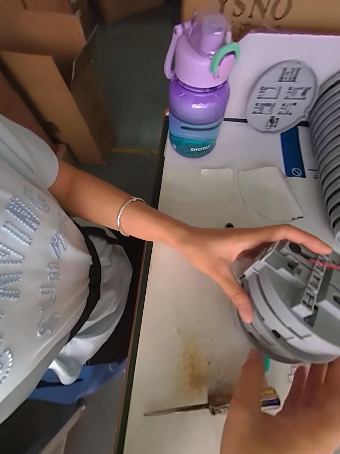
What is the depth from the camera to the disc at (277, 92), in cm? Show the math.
Edges: (282, 61), (282, 132)
Real size across the view ≈ 12.3 cm
Size in pixels = 132 − 61 = 71 px
Focal length ≈ 190 px
Distance = focal length × real size / size in pixels = 190 × 12.3 / 71 = 32.9 cm
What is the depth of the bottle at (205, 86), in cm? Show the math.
Edges: (213, 14), (179, 154)
Real size across the view ≈ 21.4 cm
Size in pixels = √((213 − 179)² + (154 − 14)²) = 144 px
Distance = focal length × real size / size in pixels = 190 × 21.4 / 144 = 28.2 cm
